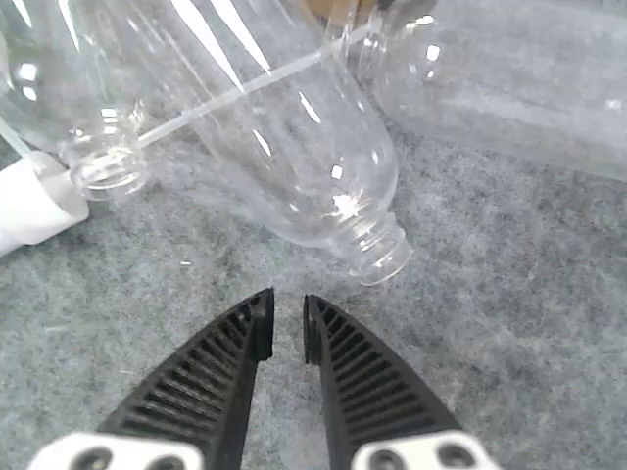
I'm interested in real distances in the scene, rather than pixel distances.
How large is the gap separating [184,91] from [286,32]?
41 mm

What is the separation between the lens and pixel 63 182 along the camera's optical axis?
0.483ft

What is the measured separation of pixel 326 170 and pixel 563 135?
8.2 centimetres

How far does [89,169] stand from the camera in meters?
0.15

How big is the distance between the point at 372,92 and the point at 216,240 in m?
0.07

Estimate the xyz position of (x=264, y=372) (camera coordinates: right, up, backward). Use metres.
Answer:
(-0.019, -0.044, -0.142)

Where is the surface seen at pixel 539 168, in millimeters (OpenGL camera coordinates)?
(73, 23, -150)

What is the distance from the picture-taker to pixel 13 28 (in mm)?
155

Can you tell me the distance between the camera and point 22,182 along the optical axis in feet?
0.47

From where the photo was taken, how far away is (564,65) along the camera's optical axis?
154 mm

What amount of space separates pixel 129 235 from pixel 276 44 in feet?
0.27

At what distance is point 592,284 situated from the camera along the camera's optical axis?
0.14 metres

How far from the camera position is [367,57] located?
15.6 cm

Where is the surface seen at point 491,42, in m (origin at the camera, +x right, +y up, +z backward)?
(0.059, 0.068, -0.156)

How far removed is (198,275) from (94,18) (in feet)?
0.33

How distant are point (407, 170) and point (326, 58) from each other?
4.8 centimetres

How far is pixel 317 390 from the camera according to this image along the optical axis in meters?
0.14

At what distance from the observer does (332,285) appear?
0.476 feet
